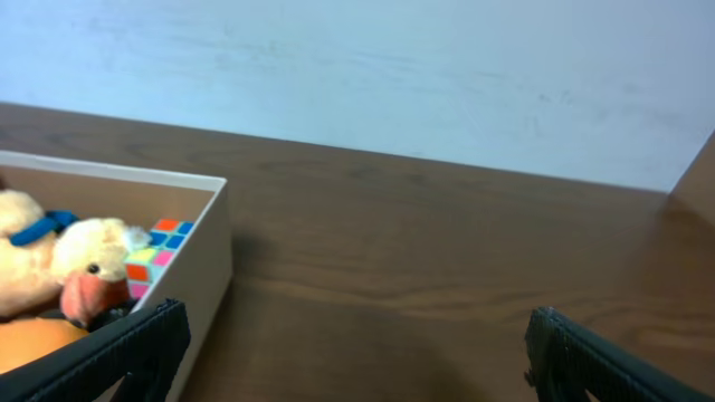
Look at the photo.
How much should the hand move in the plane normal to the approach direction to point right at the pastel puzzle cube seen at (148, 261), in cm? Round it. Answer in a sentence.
The gripper should go 15 centimetres to the left and 8 centimetres down.
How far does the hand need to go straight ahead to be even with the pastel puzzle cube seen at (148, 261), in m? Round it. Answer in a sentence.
The gripper's remaining advance to be level with the pastel puzzle cube seen at (148, 261) is 0.14 metres.
